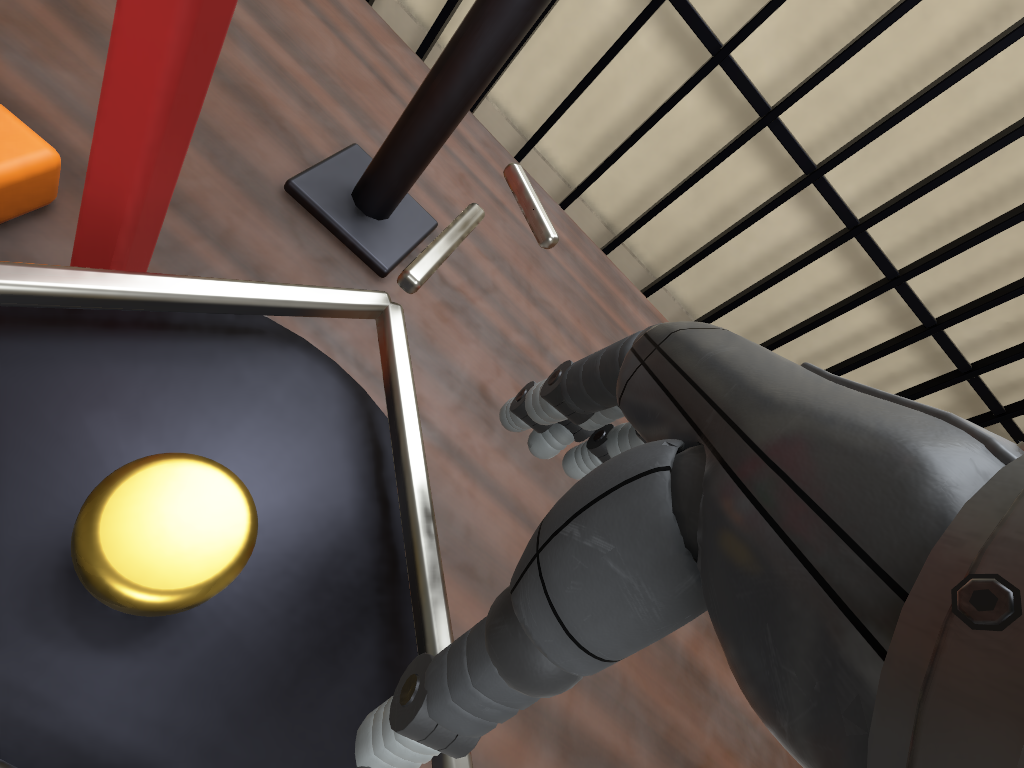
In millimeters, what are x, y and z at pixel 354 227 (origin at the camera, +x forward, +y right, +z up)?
(431, -124, 123)

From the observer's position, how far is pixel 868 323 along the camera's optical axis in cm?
173.7

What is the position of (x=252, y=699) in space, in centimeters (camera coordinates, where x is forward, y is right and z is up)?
(14.4, -6.8, -8.3)

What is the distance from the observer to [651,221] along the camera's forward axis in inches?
69.25

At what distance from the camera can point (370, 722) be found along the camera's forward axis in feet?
0.36

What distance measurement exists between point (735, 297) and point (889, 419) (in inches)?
71.17

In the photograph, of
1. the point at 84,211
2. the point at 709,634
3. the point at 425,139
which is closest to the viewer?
the point at 84,211

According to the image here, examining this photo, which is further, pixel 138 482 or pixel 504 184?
pixel 504 184

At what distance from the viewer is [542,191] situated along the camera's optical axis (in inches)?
27.05

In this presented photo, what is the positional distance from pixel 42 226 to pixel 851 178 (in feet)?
5.78

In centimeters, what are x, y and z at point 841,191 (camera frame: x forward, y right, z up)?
(153.5, 92.2, 53.9)

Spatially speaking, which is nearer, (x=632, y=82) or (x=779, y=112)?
(x=779, y=112)

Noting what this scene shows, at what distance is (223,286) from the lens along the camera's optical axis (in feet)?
0.58

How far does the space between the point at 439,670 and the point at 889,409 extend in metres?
0.08

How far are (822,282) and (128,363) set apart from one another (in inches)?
75.06

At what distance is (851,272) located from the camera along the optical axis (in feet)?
5.44

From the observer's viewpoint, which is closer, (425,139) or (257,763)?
(257,763)

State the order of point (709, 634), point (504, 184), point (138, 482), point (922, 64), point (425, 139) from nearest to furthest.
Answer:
point (138, 482)
point (425, 139)
point (709, 634)
point (504, 184)
point (922, 64)

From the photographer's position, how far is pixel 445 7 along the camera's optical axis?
1462mm

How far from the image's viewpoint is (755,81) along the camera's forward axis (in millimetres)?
1443

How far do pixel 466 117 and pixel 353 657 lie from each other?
0.63 meters

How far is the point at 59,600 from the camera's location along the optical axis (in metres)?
0.13

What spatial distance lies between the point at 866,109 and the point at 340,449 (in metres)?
1.71
